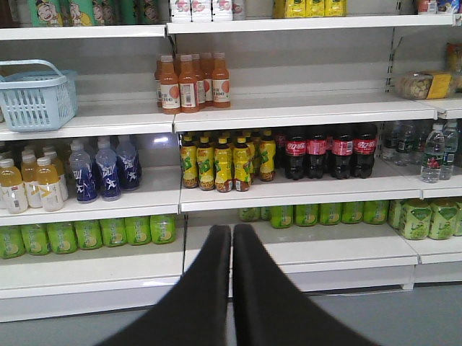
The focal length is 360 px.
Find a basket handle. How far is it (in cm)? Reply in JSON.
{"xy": [34, 61], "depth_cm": 101.7}
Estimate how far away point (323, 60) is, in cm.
146.6
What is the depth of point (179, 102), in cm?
125.2
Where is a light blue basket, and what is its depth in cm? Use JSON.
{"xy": [37, 100], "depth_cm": 104.9}
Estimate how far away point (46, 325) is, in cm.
128.3
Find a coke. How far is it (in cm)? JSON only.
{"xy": [364, 142], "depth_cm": 134.5}
